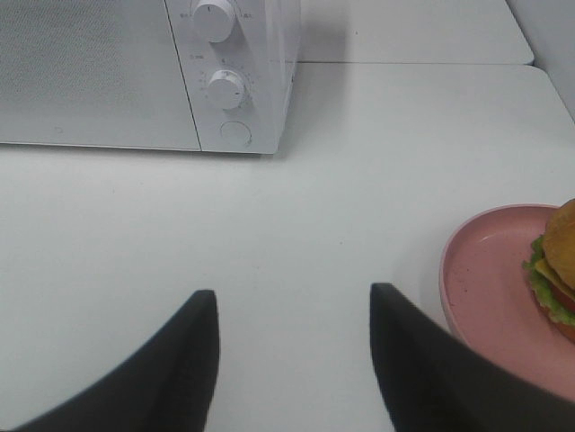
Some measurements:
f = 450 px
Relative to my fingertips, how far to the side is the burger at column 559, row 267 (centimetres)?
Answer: Probably 21.4 centimetres to the right.
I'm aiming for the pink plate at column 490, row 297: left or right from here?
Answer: Pretty sure it's right.
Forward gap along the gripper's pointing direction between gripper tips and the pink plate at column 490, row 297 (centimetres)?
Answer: 23.8 centimetres.
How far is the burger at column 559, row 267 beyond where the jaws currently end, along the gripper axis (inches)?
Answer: The burger at column 559, row 267: 8.0 inches.
